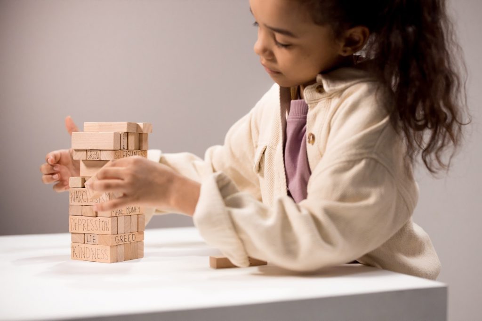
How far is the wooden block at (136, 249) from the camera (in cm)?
98.9
